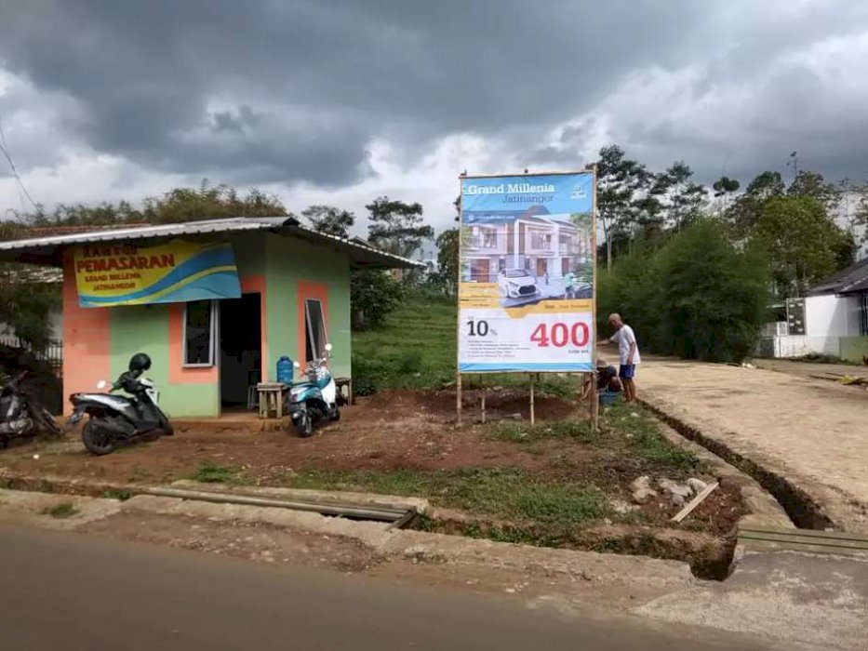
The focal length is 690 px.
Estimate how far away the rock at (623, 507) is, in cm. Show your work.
Opposite edges: (609, 502), (638, 509)
Real size: about 25.7 cm
Size in the image = sqrt((638 - 609)^2 + (509 - 502)^2) = 30 px
Depth = focal length * real size / size in the image = 690 * 25.7 / 30 = 591.1 cm
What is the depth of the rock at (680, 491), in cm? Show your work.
Opposite edges: (669, 486), (692, 494)
Real size: about 21.9 cm
Size in the image = sqrt((692 - 669)^2 + (494 - 486)^2) = 24 px
Depth = focal length * real size / size in the image = 690 * 21.9 / 24 = 629.6 cm
